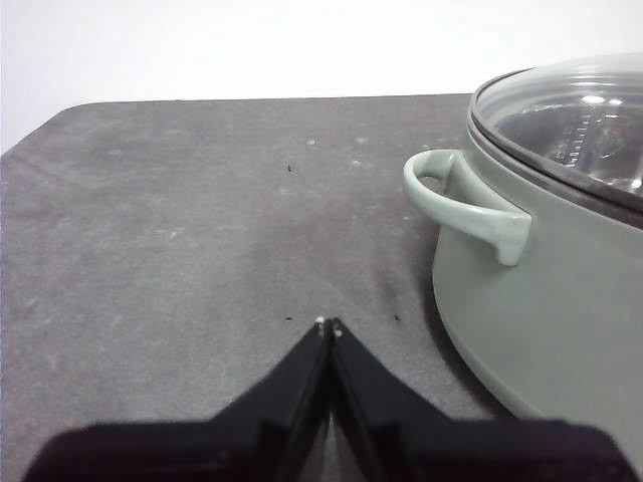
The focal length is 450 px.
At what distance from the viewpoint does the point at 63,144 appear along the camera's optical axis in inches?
22.95

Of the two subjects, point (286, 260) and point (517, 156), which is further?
point (286, 260)

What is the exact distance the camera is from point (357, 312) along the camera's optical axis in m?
0.314

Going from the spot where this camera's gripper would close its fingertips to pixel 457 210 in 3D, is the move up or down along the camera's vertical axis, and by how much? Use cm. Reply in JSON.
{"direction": "up", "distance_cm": 4.0}

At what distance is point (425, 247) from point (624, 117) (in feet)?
0.533

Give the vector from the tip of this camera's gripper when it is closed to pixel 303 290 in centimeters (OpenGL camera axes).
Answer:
(-1.8, -0.9, -20.2)

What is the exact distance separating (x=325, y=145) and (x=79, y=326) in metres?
0.355

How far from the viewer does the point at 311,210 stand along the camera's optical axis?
432 mm

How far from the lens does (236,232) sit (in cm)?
40.2

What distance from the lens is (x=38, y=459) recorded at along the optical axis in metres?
0.053

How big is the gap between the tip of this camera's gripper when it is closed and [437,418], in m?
0.059

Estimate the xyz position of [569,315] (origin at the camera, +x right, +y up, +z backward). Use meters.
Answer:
(0.094, -0.029, -0.180)

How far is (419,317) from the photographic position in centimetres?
30.9

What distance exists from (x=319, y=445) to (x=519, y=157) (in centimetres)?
14.1

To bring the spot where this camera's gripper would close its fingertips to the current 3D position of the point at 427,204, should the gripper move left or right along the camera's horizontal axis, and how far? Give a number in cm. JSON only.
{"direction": "right", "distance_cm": 4.2}

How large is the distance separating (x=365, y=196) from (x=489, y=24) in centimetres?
44.3

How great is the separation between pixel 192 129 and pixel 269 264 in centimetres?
34.5

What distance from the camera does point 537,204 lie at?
0.588ft

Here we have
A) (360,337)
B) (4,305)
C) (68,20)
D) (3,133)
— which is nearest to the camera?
(360,337)

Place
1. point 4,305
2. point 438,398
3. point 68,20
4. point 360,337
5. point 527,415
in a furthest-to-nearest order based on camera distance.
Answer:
point 68,20, point 4,305, point 360,337, point 438,398, point 527,415

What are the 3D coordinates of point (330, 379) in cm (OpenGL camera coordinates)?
(0.0, -3.4, -11.3)

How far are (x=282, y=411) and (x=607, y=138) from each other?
30.7 cm

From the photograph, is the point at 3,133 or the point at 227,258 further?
the point at 3,133

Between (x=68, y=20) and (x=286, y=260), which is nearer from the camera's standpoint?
(x=286, y=260)

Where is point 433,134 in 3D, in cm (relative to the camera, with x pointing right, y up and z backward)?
(13.4, 13.8, -58.5)

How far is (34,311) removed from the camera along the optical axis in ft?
1.039

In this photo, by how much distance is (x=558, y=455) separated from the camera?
0.052 metres
